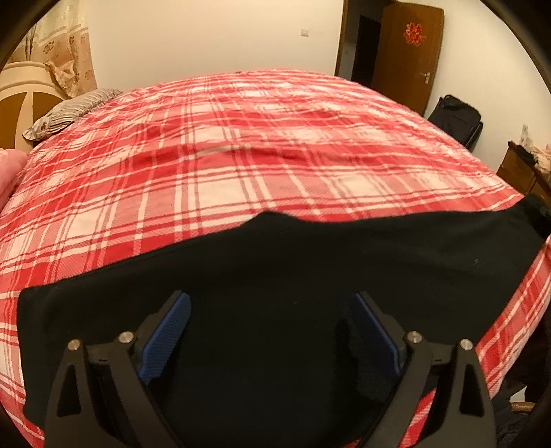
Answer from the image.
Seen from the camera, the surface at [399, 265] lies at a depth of 148 millimetres.
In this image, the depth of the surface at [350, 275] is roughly 139 millimetres.
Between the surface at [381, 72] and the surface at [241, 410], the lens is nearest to the surface at [241, 410].
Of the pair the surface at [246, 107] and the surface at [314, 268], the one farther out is the surface at [246, 107].
